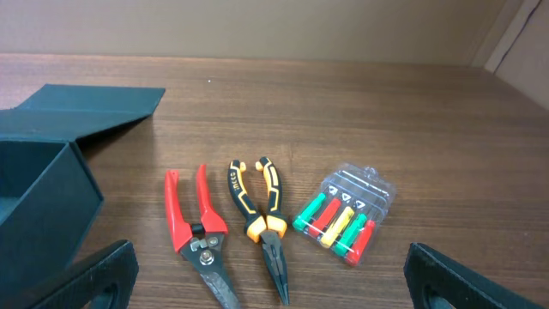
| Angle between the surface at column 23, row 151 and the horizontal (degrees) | 88 |
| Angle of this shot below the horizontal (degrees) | 42 |
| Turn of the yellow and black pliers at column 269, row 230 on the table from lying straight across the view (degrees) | 71 |
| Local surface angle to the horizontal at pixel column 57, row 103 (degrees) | 1 |
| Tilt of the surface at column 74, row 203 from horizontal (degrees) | 90 |
